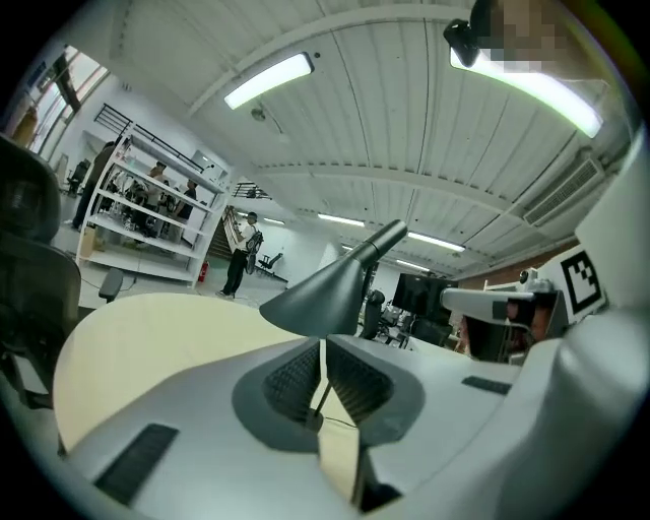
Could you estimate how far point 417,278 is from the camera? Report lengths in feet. 9.0 feet
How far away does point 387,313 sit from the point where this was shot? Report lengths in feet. 14.0 feet
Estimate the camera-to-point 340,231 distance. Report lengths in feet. 17.4 feet
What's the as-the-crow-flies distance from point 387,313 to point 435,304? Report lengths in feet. 7.4 feet
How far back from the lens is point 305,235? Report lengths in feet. 18.5 feet
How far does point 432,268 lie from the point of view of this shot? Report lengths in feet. 15.8 feet
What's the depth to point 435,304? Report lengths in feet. 7.2 feet
